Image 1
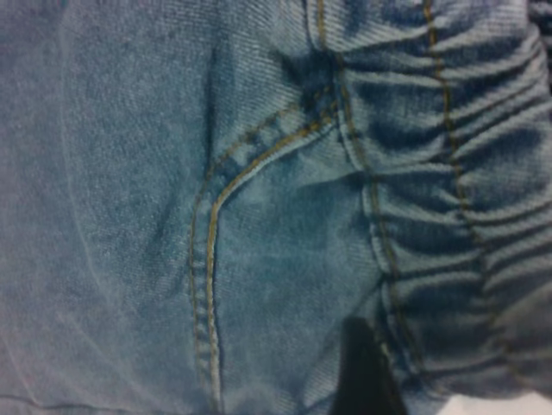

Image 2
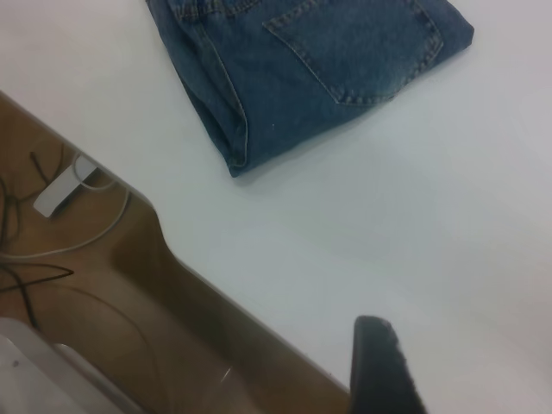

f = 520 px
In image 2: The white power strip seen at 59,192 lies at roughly 50.7 in from the camera.
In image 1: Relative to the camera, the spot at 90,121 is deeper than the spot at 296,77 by 1.5 in.
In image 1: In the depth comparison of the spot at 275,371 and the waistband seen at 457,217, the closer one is the waistband seen at 457,217.
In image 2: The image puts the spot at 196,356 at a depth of 44.2 in.
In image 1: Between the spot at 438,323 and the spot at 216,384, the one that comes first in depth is the spot at 438,323.
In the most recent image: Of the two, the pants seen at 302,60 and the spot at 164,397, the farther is the spot at 164,397.
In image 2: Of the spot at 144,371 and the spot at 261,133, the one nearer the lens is the spot at 261,133.
